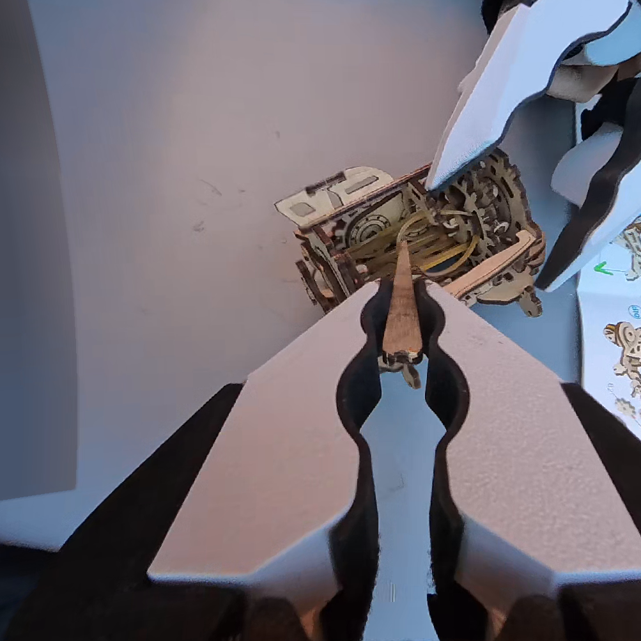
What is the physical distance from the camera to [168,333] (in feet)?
0.819

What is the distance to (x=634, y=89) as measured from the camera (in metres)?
0.191

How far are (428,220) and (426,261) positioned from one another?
0.015 meters

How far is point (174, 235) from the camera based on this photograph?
262 mm

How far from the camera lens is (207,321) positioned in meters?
0.250

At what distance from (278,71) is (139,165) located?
0.284ft

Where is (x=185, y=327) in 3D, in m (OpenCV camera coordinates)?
(-0.060, 0.004, 0.250)

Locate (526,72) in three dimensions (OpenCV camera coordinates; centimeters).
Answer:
(6.8, -8.2, 16.3)

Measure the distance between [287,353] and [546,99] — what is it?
9.72 inches

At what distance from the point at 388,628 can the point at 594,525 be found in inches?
7.01

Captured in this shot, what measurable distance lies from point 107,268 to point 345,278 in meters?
0.132

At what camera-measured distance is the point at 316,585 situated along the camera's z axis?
2.76 inches

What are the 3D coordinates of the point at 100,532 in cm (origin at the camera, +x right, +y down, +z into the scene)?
(-2.9, 2.9, 7.5)

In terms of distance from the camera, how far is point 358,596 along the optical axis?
0.702 ft

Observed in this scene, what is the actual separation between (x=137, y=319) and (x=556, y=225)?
0.686 ft

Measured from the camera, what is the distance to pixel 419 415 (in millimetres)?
232

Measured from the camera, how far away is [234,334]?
24.8cm

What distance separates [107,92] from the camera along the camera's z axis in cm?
28.4
